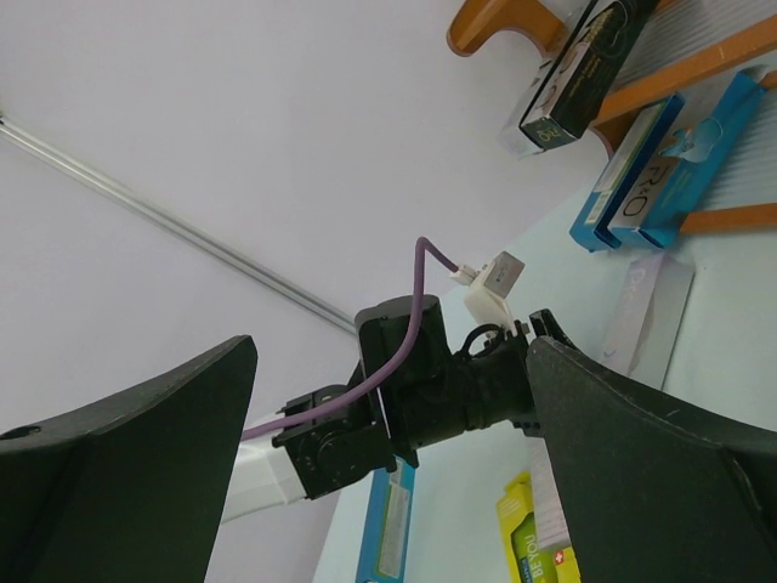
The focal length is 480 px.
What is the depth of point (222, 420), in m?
0.123
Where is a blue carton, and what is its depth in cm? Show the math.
Position in the image: (668, 191)
Edges: (631, 246), (744, 73)
Size in pixels = √((744 - 631)² + (246 - 73)²) = 207 px
Actual size ≈ 20.1 cm
Depth = focal length × actual size / size in pixels = 480 × 20.1 / 207 = 46.6 cm
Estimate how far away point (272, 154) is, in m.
0.828
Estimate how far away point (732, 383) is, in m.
0.352
